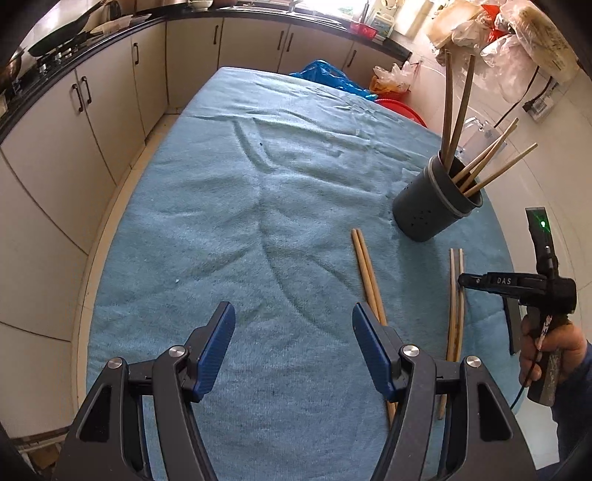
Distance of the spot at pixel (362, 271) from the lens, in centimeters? Estimated at 22.3 centimeters.
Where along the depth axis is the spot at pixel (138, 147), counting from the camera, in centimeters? The camera is 101.4 centimeters from the spot at pixel (138, 147).
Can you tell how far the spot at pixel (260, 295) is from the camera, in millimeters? Around 189 millimeters.
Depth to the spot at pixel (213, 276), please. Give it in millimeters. About 184 millimeters from the camera.
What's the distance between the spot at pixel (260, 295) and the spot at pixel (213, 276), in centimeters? My estimate is 4.3 centimeters.
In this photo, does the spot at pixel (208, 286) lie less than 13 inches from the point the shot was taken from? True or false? true
